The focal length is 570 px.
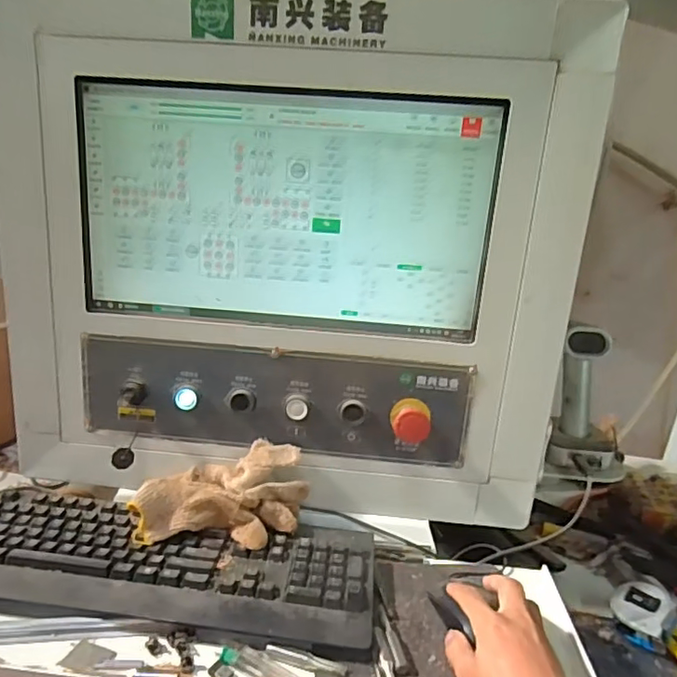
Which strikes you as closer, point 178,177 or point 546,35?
point 546,35

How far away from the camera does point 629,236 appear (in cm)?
249.1

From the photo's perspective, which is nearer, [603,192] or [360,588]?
[360,588]

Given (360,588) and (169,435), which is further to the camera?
(169,435)

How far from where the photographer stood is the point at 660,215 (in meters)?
2.376

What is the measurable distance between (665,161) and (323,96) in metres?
2.134

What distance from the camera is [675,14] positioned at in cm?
102.2

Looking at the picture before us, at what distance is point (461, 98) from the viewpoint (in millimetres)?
573

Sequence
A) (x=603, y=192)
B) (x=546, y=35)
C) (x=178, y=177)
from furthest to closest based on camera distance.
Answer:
1. (x=603, y=192)
2. (x=178, y=177)
3. (x=546, y=35)

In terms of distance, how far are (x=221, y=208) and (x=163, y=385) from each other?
0.215 metres

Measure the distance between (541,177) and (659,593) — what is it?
1.695 ft

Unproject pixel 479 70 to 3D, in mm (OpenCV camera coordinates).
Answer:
(134, -257, 557)

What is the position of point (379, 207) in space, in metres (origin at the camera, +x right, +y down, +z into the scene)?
(0.043, -0.137, 0.601)

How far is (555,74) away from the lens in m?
0.554

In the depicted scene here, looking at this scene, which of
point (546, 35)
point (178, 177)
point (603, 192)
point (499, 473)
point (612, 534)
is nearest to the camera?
point (546, 35)

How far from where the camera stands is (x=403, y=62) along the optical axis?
21.98 inches

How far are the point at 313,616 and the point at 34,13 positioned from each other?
24.78 inches

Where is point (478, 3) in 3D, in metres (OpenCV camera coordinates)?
(0.128, -0.307, 0.534)

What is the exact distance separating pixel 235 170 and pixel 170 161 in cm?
6.9

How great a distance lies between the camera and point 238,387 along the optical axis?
25.61 inches

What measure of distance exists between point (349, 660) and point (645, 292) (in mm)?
2507

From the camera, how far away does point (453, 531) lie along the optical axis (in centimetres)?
83.3

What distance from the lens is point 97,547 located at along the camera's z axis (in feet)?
1.886
